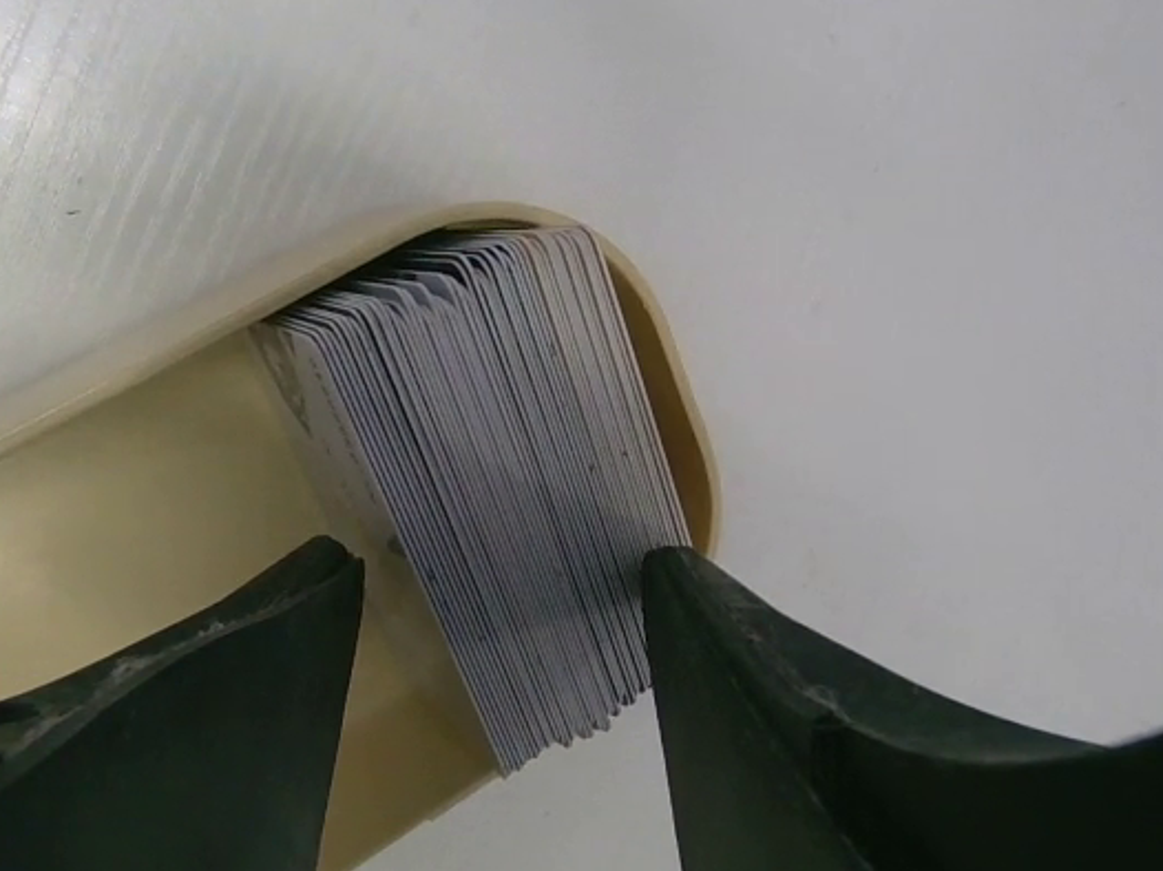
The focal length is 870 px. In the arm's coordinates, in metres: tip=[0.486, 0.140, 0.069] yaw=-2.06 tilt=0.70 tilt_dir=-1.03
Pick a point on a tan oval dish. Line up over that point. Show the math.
Tan oval dish: pixel (58, 538)
Spot straight below the gripper: (504, 558)
Gap right in the image ≈ -0.072 m
Gap up in the image ≈ -0.001 m
Image right, in the arm's axes = (cos(yaw), sin(yaw)) = (cos(-2.06), sin(-2.06)) = (-0.470, -0.883)
Image up, in the arm's axes = (-sin(yaw), cos(yaw)) = (0.883, -0.470)
Move = gap right × image right + gap up × image up = -0.072 × (-0.470, -0.883) + (-0.001) × (0.883, -0.470) = (0.033, 0.064) m
Goal = tip + move = (0.486, 0.140) + (0.033, 0.064) = (0.519, 0.204) m
Distance to move = √(0.033² + 0.064²) = 0.072 m
Lined up before the move (within 0.02 m)? 0.072 ≥ 0.02, so no
